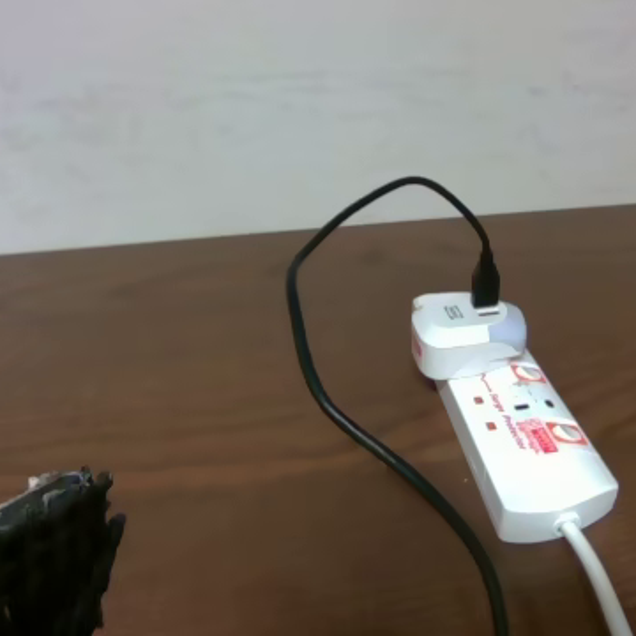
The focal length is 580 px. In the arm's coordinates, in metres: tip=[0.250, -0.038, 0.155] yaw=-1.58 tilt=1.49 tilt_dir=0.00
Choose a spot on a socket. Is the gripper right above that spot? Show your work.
Socket: pixel (534, 449)
Where the gripper would land: below the picture
Gap right in the picture ~ 0.071 m
Gap up in the picture ~ 0.158 m
Picture right, in the arm's axes = (cos(yaw), sin(yaw)) = (cos(-1.58), sin(-1.58)) = (-0.009, -1.000)
Picture up, in the arm's axes = (-sin(yaw), cos(yaw)) = (1.000, -0.009)
Move = gap right * picture right + gap up * picture up = 0.071 * (-0.009, -1.000) + 0.158 * (1.000, -0.009) = (0.157, -0.072) m
New position = tip + move = (0.250, -0.038) + (0.157, -0.072) = (0.407, -0.110) m
Distance to move = sqrt(0.157**2 + (-0.072)**2) = 0.173 m
Lined up (within 0.02 m)? 0.173 >= 0.02, so no
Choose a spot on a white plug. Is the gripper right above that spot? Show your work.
White plug: pixel (463, 333)
Where the gripper would land: below the picture
Gap right in the picture ~ 0.041 m
Gap up in the picture ~ 0.228 m
Picture right, in the arm's axes = (cos(yaw), sin(yaw)) = (cos(-1.58), sin(-1.58)) = (-0.009, -1.000)
Picture up, in the arm's axes = (-sin(yaw), cos(yaw)) = (1.000, -0.009)
Move = gap right * picture right + gap up * picture up = 0.041 * (-0.009, -1.000) + 0.228 * (1.000, -0.009) = (0.228, -0.043) m
New position = tip + move = (0.250, -0.038) + (0.228, -0.043) = (0.478, -0.081) m
Distance to move = sqrt(0.228**2 + (-0.043)**2) = 0.232 m
Lined up (within 0.02 m)? 0.232 >= 0.02, so no
